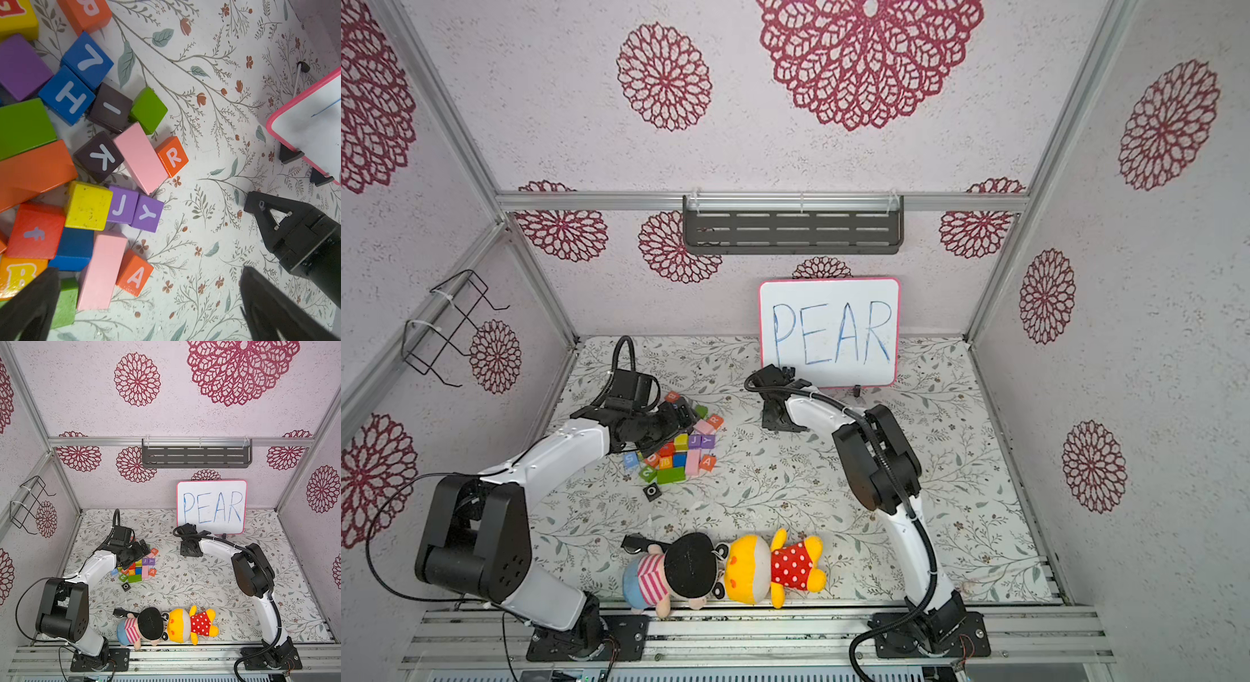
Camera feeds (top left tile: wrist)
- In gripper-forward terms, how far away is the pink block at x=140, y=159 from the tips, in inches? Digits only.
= 3.8
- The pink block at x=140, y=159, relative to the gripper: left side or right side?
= left
